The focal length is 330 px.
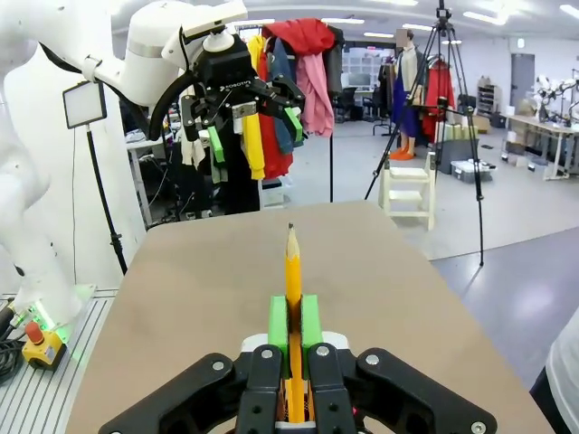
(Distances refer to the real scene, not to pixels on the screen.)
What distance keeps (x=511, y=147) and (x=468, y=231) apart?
359.1 centimetres

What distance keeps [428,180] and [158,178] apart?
2786 mm

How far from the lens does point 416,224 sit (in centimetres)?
275.4

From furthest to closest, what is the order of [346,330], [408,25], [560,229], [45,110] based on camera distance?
[408,25]
[560,229]
[45,110]
[346,330]

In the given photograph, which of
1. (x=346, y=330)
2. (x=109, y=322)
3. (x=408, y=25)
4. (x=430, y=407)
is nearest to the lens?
(x=430, y=407)

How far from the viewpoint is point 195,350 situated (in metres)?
0.44

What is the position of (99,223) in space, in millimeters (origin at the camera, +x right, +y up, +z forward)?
(-1023, 14, 1559)

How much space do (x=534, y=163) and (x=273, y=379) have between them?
5.81m

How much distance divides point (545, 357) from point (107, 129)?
8.946 ft

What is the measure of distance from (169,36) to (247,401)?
46.6 centimetres

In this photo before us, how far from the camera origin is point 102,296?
2.535 feet

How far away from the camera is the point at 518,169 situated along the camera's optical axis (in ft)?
13.30

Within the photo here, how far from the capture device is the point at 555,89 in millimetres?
3565

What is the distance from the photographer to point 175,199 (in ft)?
9.28

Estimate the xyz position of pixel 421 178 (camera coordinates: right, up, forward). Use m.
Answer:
(1.079, 0.393, 2.540)

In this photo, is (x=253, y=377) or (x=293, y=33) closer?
(x=253, y=377)

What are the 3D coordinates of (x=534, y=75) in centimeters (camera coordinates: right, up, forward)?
(539.1, 333.1, 523.7)

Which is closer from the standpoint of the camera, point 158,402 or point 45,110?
point 158,402

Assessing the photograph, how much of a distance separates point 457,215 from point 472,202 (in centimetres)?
41.1

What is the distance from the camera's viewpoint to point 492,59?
570.9cm

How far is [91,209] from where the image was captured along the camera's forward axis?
1505mm

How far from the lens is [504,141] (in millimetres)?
5111

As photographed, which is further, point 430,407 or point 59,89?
point 59,89
